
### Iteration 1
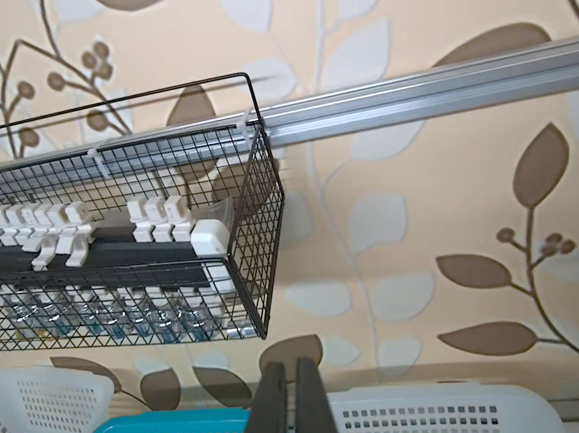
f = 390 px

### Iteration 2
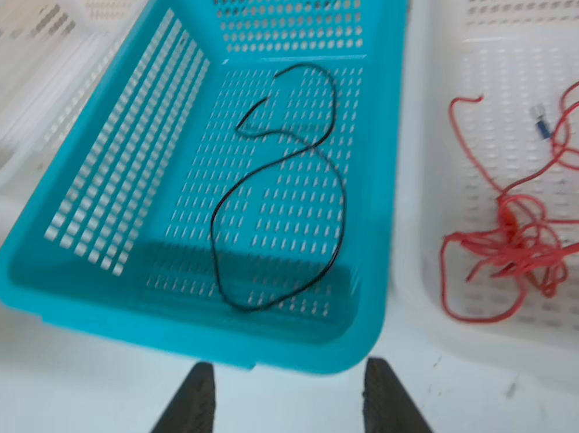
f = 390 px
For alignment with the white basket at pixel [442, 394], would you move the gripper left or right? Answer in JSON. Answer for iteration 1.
{"value": "right"}
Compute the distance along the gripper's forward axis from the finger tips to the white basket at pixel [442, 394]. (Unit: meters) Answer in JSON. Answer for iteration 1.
{"value_m": 0.209}
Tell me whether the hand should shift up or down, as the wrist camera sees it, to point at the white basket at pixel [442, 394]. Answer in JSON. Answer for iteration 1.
{"value": "down"}
